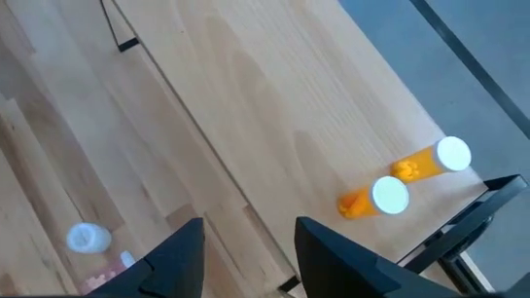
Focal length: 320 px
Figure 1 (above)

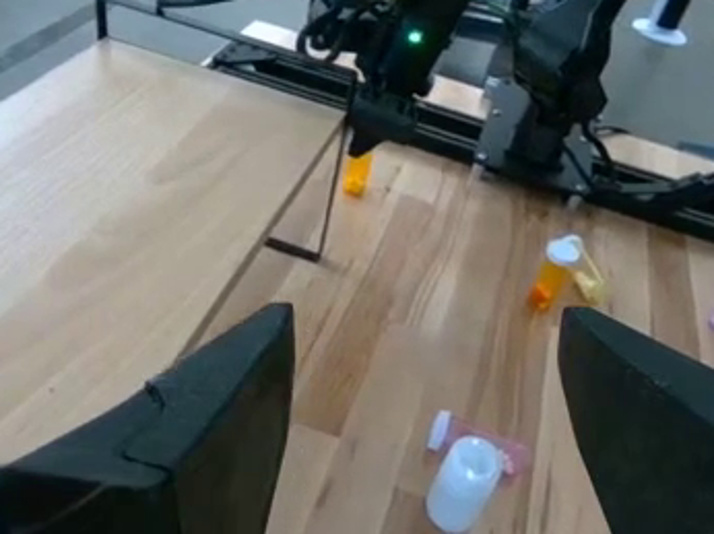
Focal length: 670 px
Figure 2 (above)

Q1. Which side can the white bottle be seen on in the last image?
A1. right

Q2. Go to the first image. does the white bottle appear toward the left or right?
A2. left

